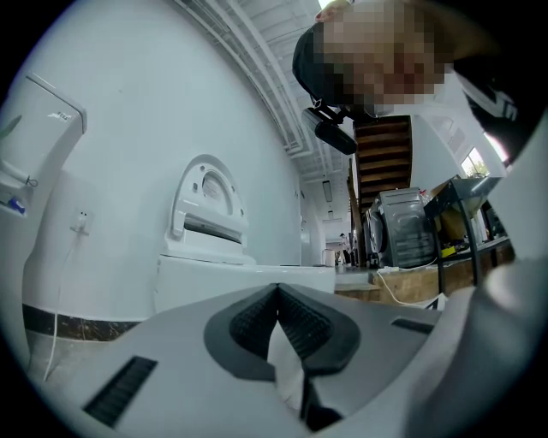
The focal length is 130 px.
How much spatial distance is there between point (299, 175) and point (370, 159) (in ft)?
5.328

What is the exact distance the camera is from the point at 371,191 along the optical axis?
7.914ft

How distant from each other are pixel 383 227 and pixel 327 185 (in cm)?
257.7

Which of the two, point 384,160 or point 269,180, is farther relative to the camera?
point 384,160

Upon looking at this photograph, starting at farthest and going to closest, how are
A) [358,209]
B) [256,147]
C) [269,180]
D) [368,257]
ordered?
[358,209]
[368,257]
[269,180]
[256,147]

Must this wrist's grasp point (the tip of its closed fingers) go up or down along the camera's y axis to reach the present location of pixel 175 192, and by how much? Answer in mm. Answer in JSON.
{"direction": "up", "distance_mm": 155}

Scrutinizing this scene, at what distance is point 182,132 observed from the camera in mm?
576

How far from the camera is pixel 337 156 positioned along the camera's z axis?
2.520m

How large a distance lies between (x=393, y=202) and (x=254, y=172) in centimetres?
149.7

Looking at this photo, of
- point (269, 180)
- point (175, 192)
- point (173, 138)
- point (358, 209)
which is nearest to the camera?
point (175, 192)

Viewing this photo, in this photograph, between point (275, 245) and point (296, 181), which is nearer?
point (275, 245)

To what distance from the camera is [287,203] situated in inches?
80.53

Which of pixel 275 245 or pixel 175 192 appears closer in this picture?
pixel 175 192

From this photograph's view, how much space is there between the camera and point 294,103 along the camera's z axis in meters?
1.476

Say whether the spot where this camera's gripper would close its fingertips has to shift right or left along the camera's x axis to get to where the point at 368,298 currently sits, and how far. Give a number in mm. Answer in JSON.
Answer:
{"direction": "right", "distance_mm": 687}

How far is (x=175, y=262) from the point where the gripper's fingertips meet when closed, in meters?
0.297

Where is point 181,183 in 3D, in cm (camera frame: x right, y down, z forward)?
(-35.0, -14.0, 41.8)

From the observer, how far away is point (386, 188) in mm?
2249

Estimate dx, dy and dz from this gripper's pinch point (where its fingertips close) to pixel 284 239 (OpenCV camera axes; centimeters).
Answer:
(14.5, 21.7, 164.1)

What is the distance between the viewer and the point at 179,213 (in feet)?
1.258

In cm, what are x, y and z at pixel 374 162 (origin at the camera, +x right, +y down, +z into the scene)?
(206.8, -119.8, 211.3)

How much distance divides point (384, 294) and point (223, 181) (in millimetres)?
1465

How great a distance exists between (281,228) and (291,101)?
1833 mm

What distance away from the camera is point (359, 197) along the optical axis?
2.668 m

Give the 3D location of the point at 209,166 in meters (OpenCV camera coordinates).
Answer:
(-0.359, -0.303, 0.647)

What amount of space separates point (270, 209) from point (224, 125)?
95.9 centimetres

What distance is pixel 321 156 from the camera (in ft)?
8.241
